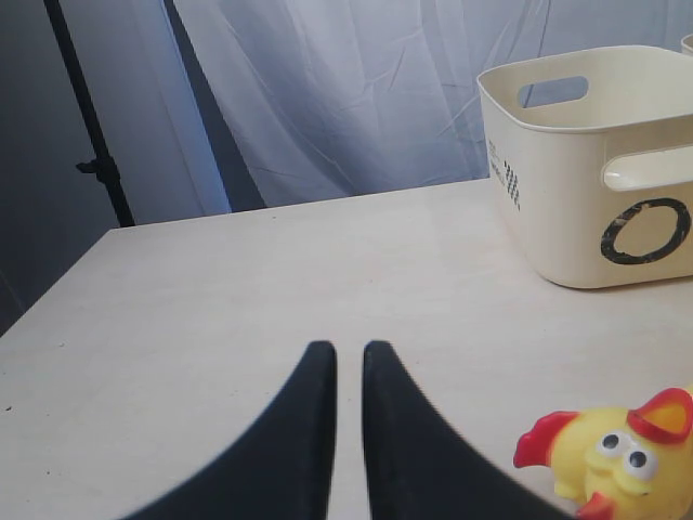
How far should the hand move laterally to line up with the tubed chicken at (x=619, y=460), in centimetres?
11.6 right
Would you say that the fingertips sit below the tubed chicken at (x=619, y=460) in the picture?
no
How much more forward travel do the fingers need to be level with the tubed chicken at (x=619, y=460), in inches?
3.2
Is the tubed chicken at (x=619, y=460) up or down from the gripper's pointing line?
down
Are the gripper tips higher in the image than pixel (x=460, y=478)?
yes
